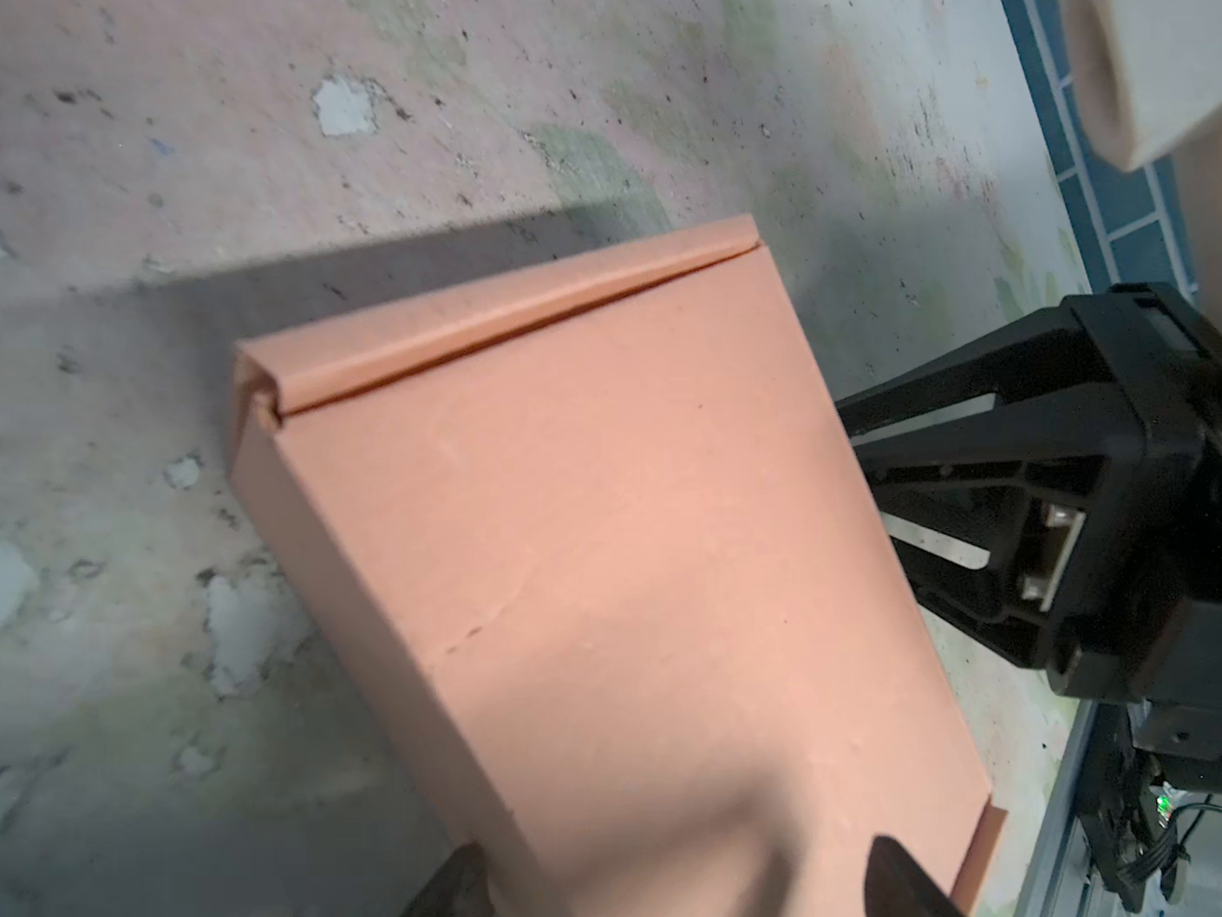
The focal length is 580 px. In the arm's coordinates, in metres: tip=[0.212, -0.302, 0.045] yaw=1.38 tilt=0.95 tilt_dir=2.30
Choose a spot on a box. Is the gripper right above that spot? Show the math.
Box: pixel (548, 478)
Going straight down, the gripper lands at: (668, 867)
Offset right in the image ≈ -0.027 m
Offset up in the image ≈ 0.054 m
Image right, in the arm's axes = (cos(yaw), sin(yaw)) = (cos(1.38), sin(1.38)) = (0.190, 0.982)
Image up, in the arm's axes = (-sin(yaw), cos(yaw)) = (-0.982, 0.190)
Move = offset right × image right + offset up × image up = -0.027 × (0.190, 0.982) + 0.054 × (-0.982, 0.190) = (-0.058, -0.016) m
New position = tip + move = (0.212, -0.302) + (-0.058, -0.016) = (0.154, -0.318) m
Distance to move = √((-0.058)² + (-0.016)²) = 0.060 m
Lined up (within 0.02 m)? 0.060 ≥ 0.02, so no
